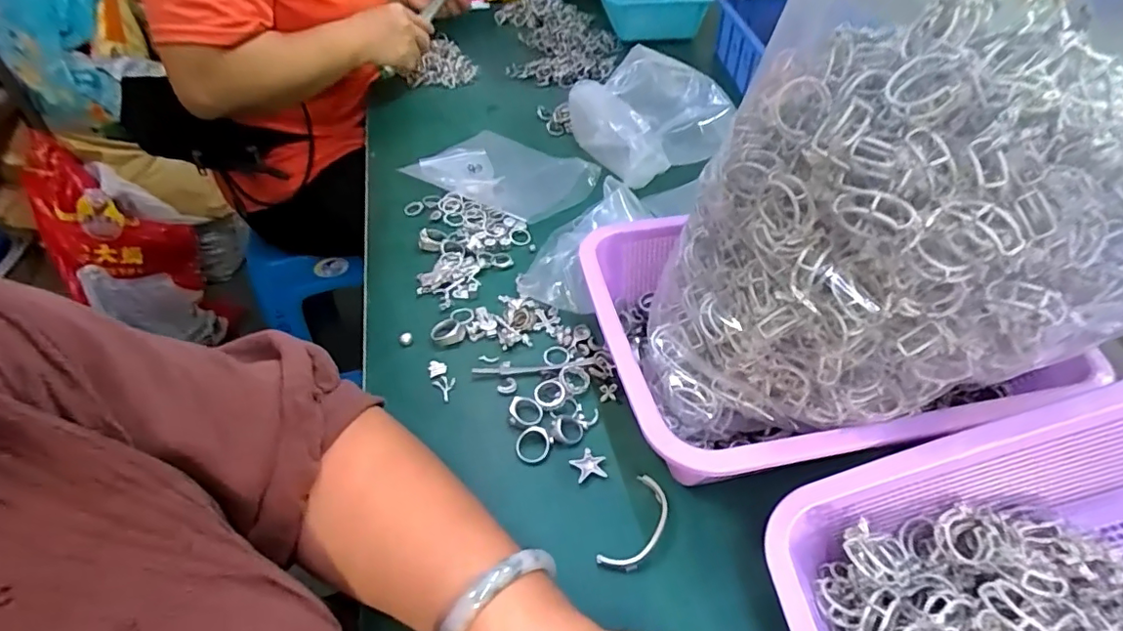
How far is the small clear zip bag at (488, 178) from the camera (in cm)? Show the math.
Opposite edges: (400, 169), (599, 176)
Physical size: about 22.7 cm
Apparent size = sqrt((599 - 400)^2 + (176 - 169)^2) = 199 px
Focal length: about 540 px
Distance = focal length * physical size / apparent size = 540 * 22.7 / 199 = 61.6 cm
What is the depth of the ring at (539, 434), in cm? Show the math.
Opposite edges: (534, 425), (534, 465)
Physical size: about 2.7 cm
Apparent size = 465 - 425 = 40 px
Distance = focal length * physical size / apparent size = 540 * 2.7 / 40 = 36.5 cm
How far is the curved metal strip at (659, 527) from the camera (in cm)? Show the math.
Opposite edges: (654, 479), (607, 568)
Physical size: about 6.3 cm
Apparent size = sqrt((654 - 607)^2 + (568 - 479)^2) = 101 px
Distance = focal length * physical size / apparent size = 540 * 6.3 / 101 = 33.7 cm
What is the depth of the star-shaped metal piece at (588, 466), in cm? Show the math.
Opposite edges: (570, 465), (605, 457)
Physical size: about 2.5 cm
Apparent size = sqrt((605 - 570)^2 + (465 - 457)^2) = 36 px
Distance = focal length * physical size / apparent size = 540 * 2.5 / 36 = 37.5 cm
